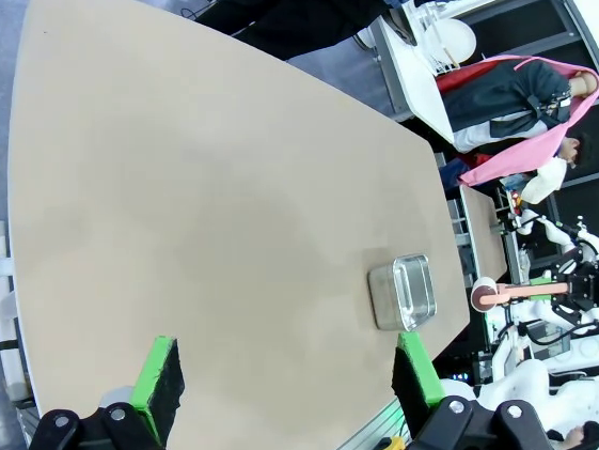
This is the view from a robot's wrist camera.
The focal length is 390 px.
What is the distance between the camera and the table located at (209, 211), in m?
The table located at (209, 211) is at a depth of 0.408 m.

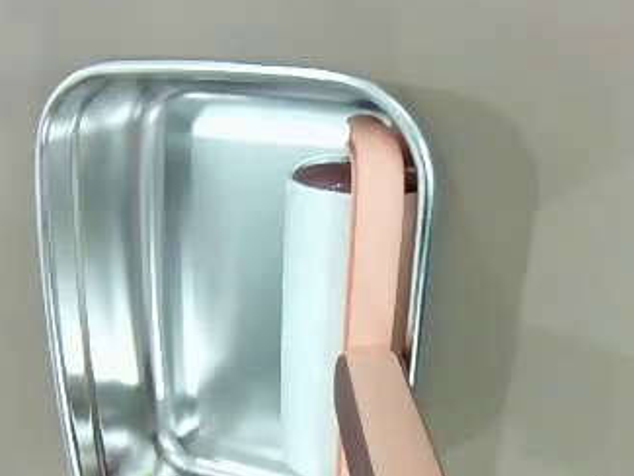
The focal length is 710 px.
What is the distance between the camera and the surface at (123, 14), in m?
The surface at (123, 14) is at a depth of 0.261 m.

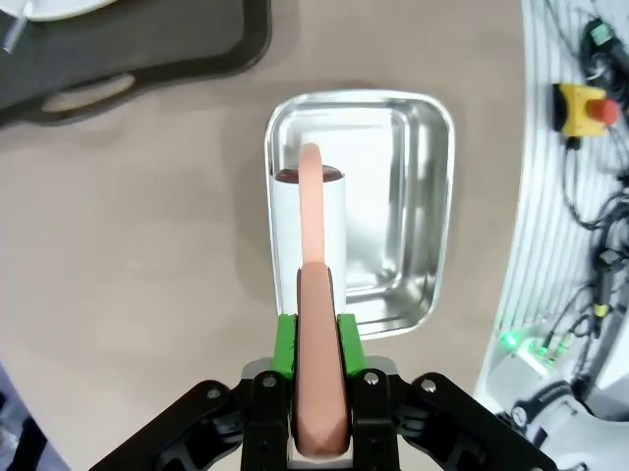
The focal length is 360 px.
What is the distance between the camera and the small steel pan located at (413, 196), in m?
The small steel pan located at (413, 196) is at a depth of 0.287 m.

